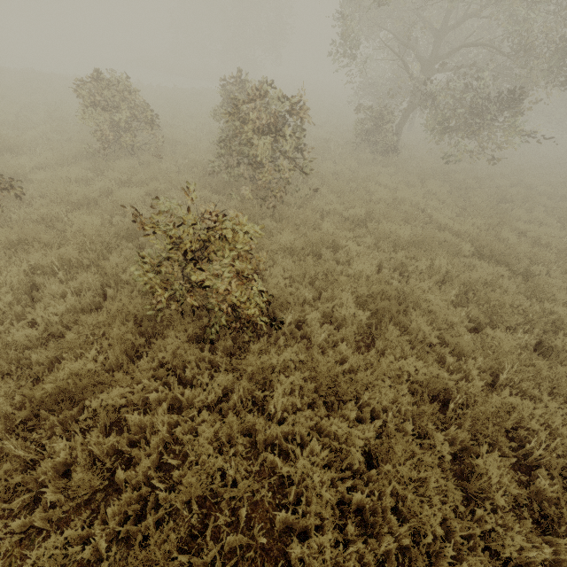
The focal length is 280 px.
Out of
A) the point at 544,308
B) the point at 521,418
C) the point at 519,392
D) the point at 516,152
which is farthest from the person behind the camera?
the point at 516,152

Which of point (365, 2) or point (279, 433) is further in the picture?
point (365, 2)

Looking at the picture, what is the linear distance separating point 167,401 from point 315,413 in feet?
6.28

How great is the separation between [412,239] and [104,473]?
24.8 feet

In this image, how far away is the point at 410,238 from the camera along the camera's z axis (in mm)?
8008

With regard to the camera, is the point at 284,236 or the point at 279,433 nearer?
the point at 279,433

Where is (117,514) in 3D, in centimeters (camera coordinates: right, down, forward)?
(-163, 227, 279)

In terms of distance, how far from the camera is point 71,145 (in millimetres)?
9828

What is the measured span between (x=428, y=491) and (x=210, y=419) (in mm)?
2567

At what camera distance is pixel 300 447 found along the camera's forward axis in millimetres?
3619

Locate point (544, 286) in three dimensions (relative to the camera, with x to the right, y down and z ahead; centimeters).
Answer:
(608, 7, 660)

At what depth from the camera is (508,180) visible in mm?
13742

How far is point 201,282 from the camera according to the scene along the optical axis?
11.2ft

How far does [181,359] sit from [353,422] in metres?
2.51

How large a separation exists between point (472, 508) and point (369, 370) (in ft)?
5.86

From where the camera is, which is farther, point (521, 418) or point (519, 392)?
point (519, 392)

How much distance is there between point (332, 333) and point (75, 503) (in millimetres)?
3914

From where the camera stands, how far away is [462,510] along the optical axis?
9.80ft

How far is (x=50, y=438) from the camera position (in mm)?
3285

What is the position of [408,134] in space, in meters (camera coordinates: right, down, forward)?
(8.80, -10.48, 19.91)

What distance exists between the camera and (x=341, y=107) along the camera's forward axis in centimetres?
2744

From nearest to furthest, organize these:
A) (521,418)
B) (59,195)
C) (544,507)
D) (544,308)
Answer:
(544,507) → (521,418) → (544,308) → (59,195)

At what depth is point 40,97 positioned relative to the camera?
1459 cm
